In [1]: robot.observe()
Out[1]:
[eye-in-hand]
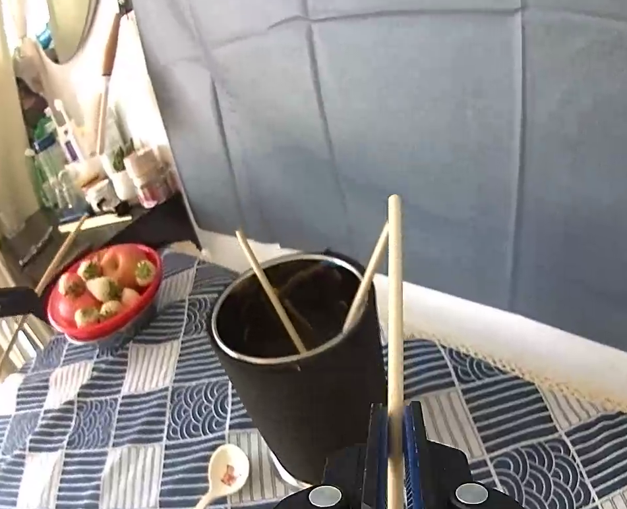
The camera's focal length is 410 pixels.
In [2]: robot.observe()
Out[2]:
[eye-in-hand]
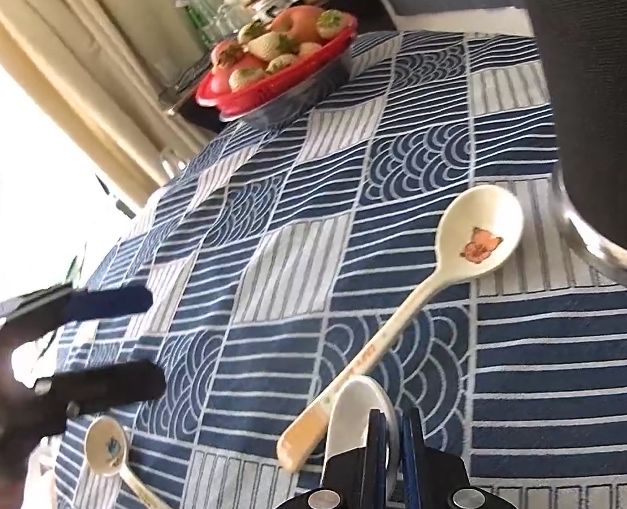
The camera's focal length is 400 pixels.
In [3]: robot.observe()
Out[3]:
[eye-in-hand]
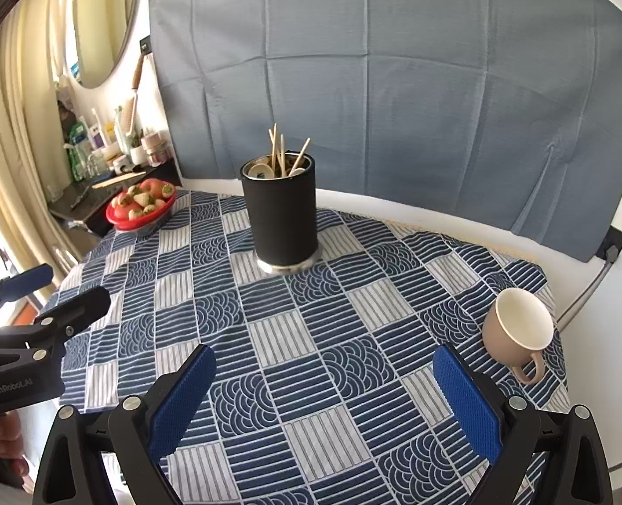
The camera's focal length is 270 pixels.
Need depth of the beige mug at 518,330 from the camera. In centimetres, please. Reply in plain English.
Roughly 28.2 cm.
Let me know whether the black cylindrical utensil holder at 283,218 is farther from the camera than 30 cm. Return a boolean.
true
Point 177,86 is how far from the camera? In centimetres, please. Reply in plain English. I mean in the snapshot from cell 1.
The depth is 57.3 cm.
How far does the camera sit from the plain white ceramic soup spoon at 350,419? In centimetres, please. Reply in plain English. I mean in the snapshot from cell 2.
Its depth is about 12.5 cm.
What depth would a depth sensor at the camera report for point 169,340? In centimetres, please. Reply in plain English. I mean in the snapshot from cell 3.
Depth: 34.1 cm.
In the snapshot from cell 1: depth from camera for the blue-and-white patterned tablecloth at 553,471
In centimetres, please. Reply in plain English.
It's 24.9 cm away.
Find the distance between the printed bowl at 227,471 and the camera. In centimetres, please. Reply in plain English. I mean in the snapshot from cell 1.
About 31.9 cm from the camera.
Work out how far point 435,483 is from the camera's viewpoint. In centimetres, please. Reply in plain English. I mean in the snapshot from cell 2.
7.6 cm or so.
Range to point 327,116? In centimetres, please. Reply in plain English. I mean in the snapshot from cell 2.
About 36.0 cm from the camera.
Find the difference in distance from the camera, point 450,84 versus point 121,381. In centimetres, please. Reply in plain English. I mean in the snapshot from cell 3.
Looks like 7.1 cm.
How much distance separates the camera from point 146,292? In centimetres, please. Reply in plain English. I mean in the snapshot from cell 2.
I'd say 23.3 cm.
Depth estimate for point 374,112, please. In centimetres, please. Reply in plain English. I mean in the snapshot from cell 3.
Close to 45.2 cm.
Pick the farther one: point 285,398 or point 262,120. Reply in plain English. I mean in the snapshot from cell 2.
Point 262,120 is more distant.
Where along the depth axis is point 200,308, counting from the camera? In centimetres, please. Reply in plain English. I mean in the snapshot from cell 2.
About 27.5 cm.
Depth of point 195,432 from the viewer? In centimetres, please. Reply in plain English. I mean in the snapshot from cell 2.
It's about 20.2 cm away.
